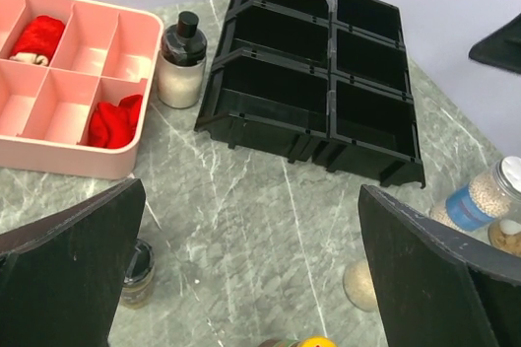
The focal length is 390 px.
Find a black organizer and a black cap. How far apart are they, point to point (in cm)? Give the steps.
Black organizer: pixel (307, 84), depth ≈ 58.3 cm
Black cap: pixel (189, 20), depth ≈ 46.8 cm
Difference in the image plane ≈ 16.7 cm
Depth difference = 58.3 - 46.8 = 11.5 cm
Total distance = √(difference in the image plane² + depth difference²) = √(16.7² + 11.5²) = 20.3 cm
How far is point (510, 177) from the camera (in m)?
0.455
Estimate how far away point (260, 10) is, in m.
0.627
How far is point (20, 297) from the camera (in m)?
0.075
